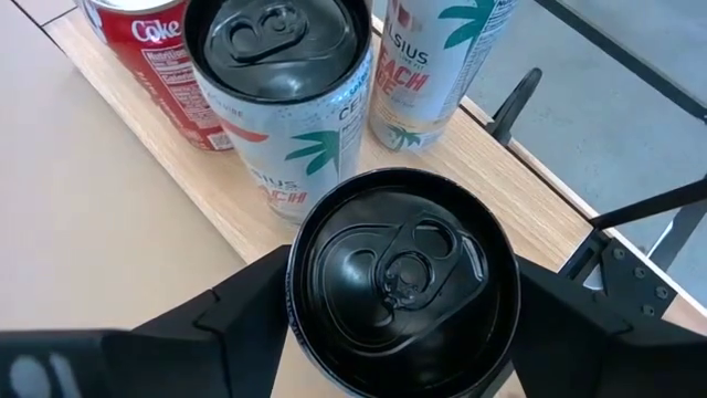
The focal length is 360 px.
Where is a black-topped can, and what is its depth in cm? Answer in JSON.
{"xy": [403, 283], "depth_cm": 8.6}
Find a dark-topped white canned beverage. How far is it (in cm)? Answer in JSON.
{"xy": [440, 33], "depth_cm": 15.4}
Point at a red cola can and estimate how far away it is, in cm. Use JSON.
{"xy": [136, 25], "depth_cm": 14.8}
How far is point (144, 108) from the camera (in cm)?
26.0
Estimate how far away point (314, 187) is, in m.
0.16
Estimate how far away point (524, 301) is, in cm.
8.5
